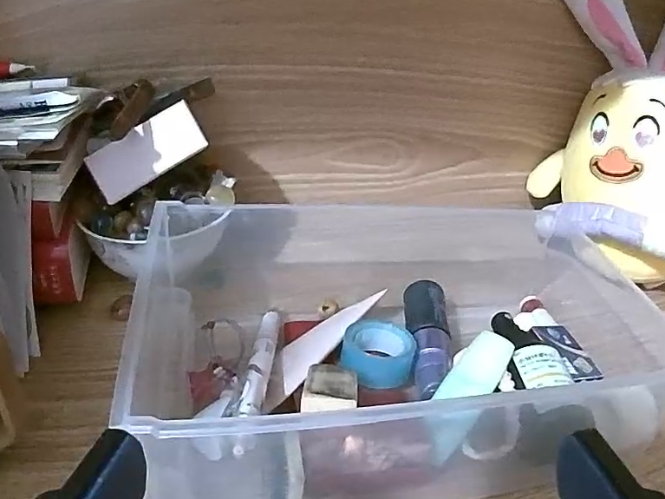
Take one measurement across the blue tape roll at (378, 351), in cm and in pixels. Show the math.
Physical span ≈ 3.8 cm
Edges: (342, 347), (412, 361)
Span in pixels = √((412 − 342)² + (361 − 347)²) = 71 px
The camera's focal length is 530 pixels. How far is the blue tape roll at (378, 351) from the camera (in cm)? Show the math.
Depth = focal length × physical span / span in pixels = 530 × 3.8 / 71 = 28.4 cm
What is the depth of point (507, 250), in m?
0.348
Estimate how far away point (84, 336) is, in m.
0.298
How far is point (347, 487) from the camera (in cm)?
20.2
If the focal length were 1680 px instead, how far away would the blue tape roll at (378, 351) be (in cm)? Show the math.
Depth = focal length × physical span / span in pixels = 1680 × 3.8 / 71 = 89.9 cm
